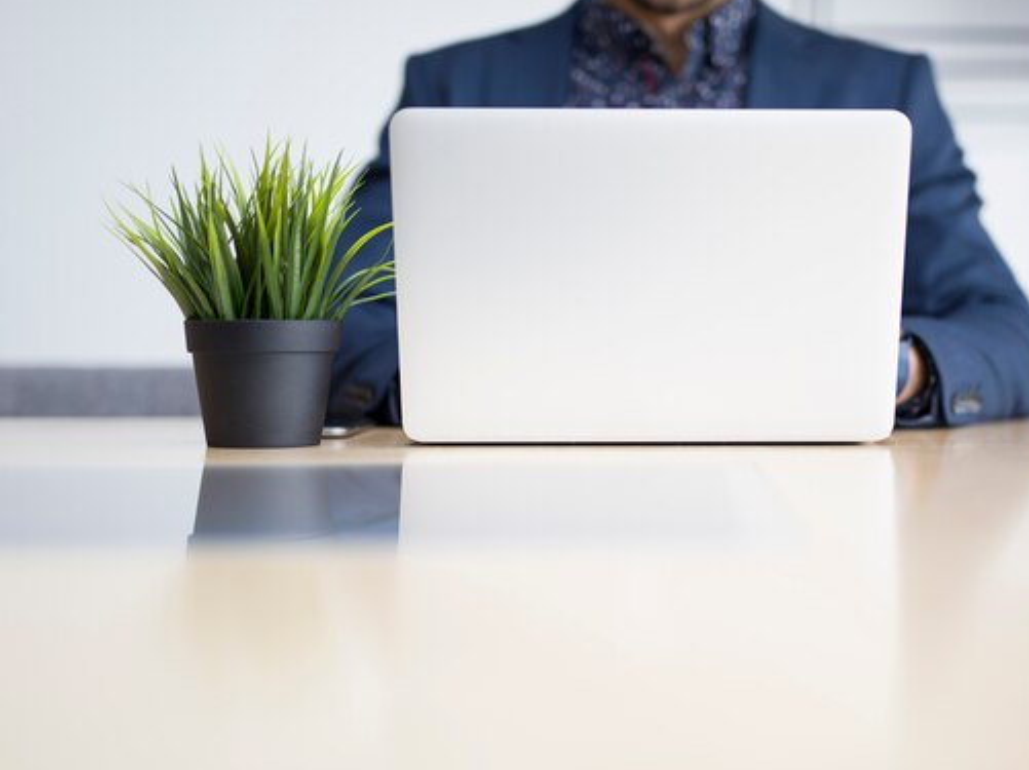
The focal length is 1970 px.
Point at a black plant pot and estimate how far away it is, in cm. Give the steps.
Position in the image: (263, 380)
Edge pixels: (198, 382), (329, 378)
Size in pixels = sqrt((329 - 198)^2 + (382 - 378)^2) = 131 px
Real size: about 8.0 cm
Distance = focal length * real size / size in pixels = 1970 * 8.0 / 131 = 120.3 cm
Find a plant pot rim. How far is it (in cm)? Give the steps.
Position in the image: (261, 335)
Edge pixels: (185, 335), (339, 331)
Size in pixels = sqrt((339 - 185)^2 + (335 - 331)^2) = 154 px
Real size: about 9.3 cm
Distance = focal length * real size / size in pixels = 1970 * 9.3 / 154 = 119.0 cm
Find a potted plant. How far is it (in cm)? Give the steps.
Position in the image: (259, 288)
Edge pixels: (255, 157), (276, 444)
Size in pixels = sqrt((276 - 255)^2 + (444 - 157)^2) = 288 px
Real size: about 17.6 cm
Distance = focal length * real size / size in pixels = 1970 * 17.6 / 288 = 120.4 cm
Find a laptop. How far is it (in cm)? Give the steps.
Position in the image: (650, 274)
Edge pixels: (399, 274), (900, 274)
Size in pixels = 900 - 399 = 501 px
Real size: about 29.9 cm
Distance = focal length * real size / size in pixels = 1970 * 29.9 / 501 = 117.6 cm
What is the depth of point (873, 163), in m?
1.169
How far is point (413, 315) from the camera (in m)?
1.181
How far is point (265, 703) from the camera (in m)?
0.651
